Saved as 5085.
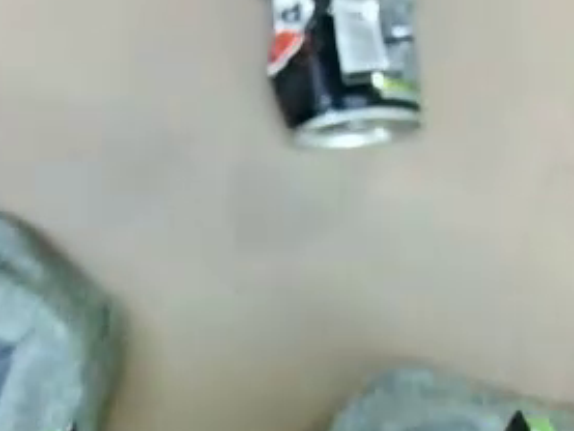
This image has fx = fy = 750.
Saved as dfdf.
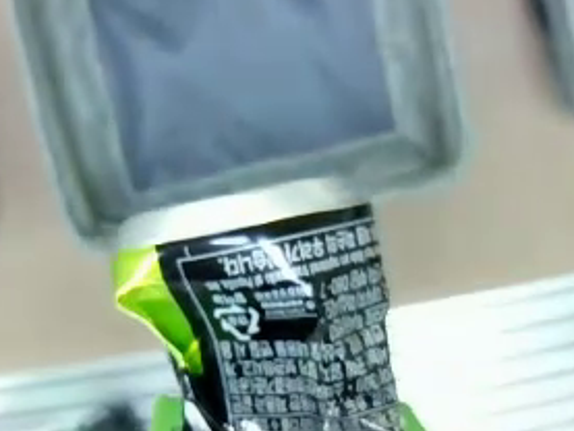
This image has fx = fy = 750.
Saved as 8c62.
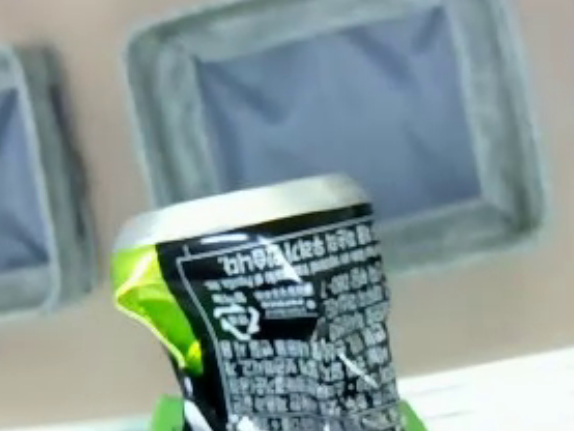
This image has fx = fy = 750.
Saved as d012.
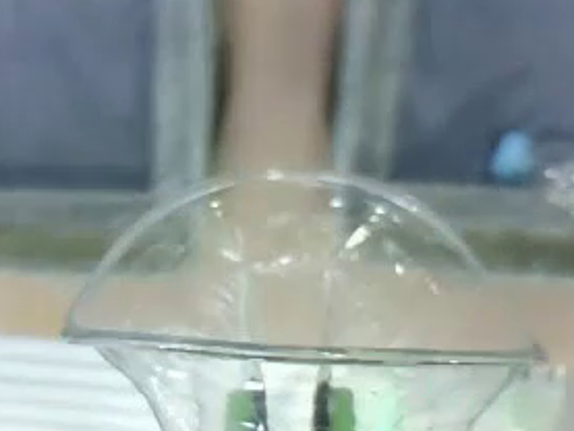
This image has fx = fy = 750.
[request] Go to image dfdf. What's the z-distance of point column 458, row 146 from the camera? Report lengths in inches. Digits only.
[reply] 20.1
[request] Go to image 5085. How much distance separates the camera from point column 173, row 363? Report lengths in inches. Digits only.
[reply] 11.6
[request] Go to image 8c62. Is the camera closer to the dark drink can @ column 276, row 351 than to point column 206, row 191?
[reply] yes
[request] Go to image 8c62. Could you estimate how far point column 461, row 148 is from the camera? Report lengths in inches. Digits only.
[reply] 23.4
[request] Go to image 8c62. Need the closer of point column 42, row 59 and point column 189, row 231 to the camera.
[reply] point column 189, row 231
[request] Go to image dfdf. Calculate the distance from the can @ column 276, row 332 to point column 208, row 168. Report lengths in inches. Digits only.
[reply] 18.1
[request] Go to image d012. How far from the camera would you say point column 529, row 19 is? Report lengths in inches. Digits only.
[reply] 19.4
